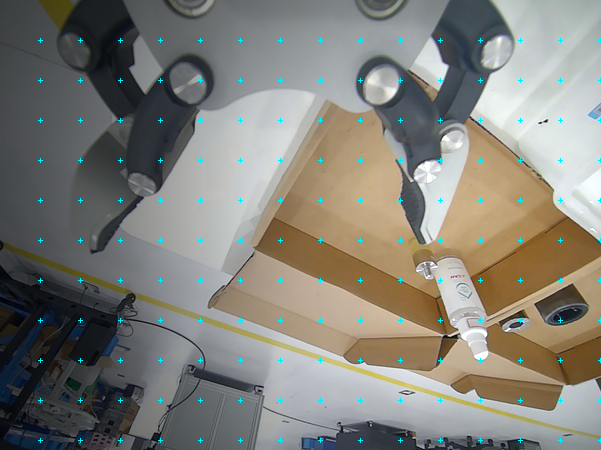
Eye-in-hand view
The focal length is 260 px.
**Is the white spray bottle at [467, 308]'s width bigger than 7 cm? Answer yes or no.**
no

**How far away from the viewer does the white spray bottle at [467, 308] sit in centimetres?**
30.0

